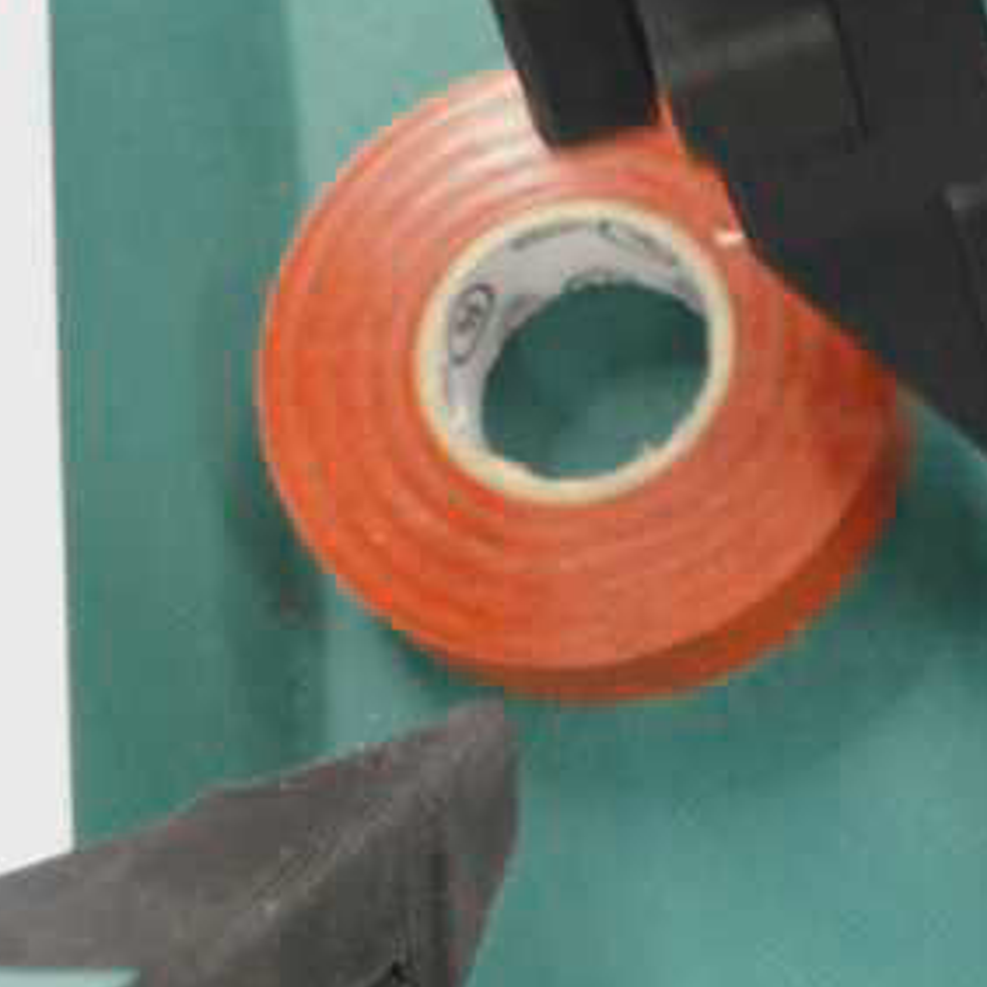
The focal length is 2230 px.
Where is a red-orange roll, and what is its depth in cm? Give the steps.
Pixel: (642, 579)
Opposite edges: (333, 186), (786, 639)
Size in the image = √((786 - 333)² + (639 - 186)²) = 641 px
True size ≈ 7.5 cm
Distance = focal length · true size / size in the image = 2230 · 7.5 / 641 = 26.1 cm
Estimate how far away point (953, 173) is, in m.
0.191
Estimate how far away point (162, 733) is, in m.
0.264
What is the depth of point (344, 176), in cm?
25.9
